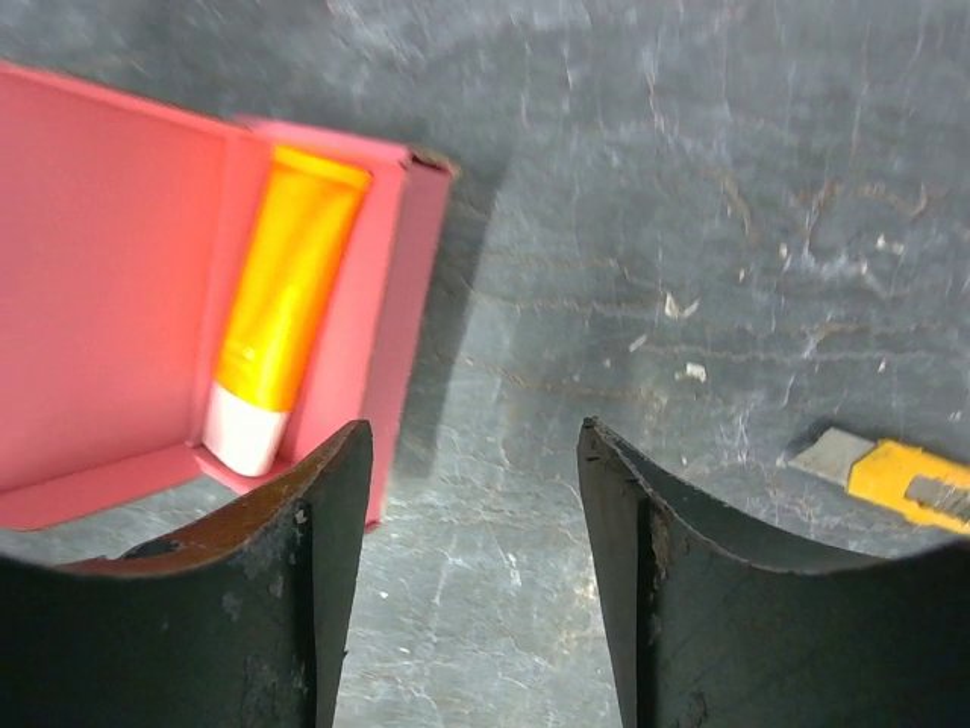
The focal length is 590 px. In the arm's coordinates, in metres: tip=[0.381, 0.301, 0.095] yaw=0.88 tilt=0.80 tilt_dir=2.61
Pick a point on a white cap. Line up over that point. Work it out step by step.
White cap: pixel (244, 433)
Where the gripper would land: (508, 392)
Error right in the image ≈ -0.094 m
Error up in the image ≈ -0.012 m
Image right, in the arm's axes = (cos(yaw), sin(yaw)) = (cos(0.88), sin(0.88)) = (0.637, 0.771)
Image up, in the arm's axes = (-sin(yaw), cos(yaw)) = (-0.771, 0.637)
Move = error right × image right + error up × image up = -0.094 × (0.637, 0.771) + (-0.012) × (-0.771, 0.637) = (-0.051, -0.080) m
Target = tip + move = (0.381, 0.301) + (-0.051, -0.080) = (0.330, 0.221) m
Length of the move = √((-0.051)² + (-0.080)²) = 0.095 m
Lined up before moving (within 0.02 m)? 0.095 ≥ 0.02, so no
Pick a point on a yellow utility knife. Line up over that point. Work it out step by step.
Yellow utility knife: pixel (887, 473)
Where the gripper would land: (508, 392)
Error right in the image ≈ 0.132 m
Error up in the image ≈ -0.025 m
Image right, in the arm's axes = (cos(yaw), sin(yaw)) = (cos(0.88), sin(0.88)) = (0.637, 0.771)
Image up, in the arm's axes = (-sin(yaw), cos(yaw)) = (-0.771, 0.637)
Move = error right × image right + error up × image up = 0.132 × (0.637, 0.771) + (-0.025) × (-0.771, 0.637) = (0.103, 0.086) m
Target = tip + move = (0.381, 0.301) + (0.103, 0.086) = (0.484, 0.387) m
Length of the move = √(0.103² + 0.086²) = 0.134 m
Lined up before moving (within 0.02 m)? 0.134 ≥ 0.02, so no
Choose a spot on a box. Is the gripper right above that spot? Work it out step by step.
Box: pixel (129, 196)
Where the gripper would land: (508, 392)
Error right in the image ≈ -0.102 m
Error up in the image ≈ 0.066 m
Image right, in the arm's axes = (cos(yaw), sin(yaw)) = (cos(0.88), sin(0.88)) = (0.637, 0.771)
Image up, in the arm's axes = (-sin(yaw), cos(yaw)) = (-0.771, 0.637)
Move = error right × image right + error up × image up = -0.102 × (0.637, 0.771) + 0.066 × (-0.771, 0.637) = (-0.116, -0.037) m
Target = tip + move = (0.381, 0.301) + (-0.116, -0.037) = (0.265, 0.264) m
Length of the move = √((-0.116)² + (-0.037)²) = 0.122 m
Lined up (within 0.02 m)? 0.122 ≥ 0.02, so no
